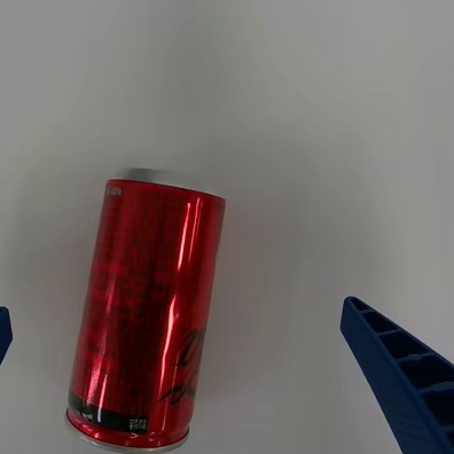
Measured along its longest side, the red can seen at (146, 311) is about 120 millimeters.
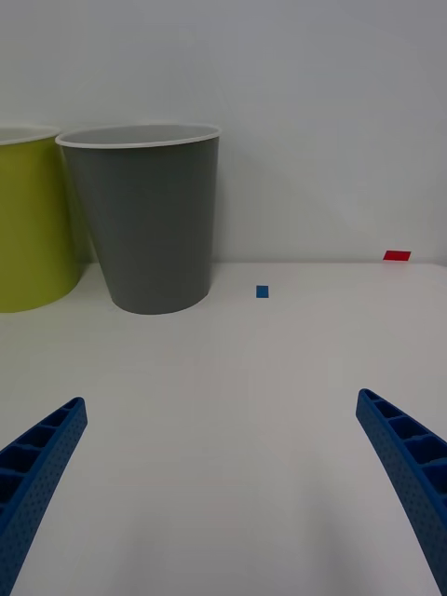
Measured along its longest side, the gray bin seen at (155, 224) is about 281 millimeters.
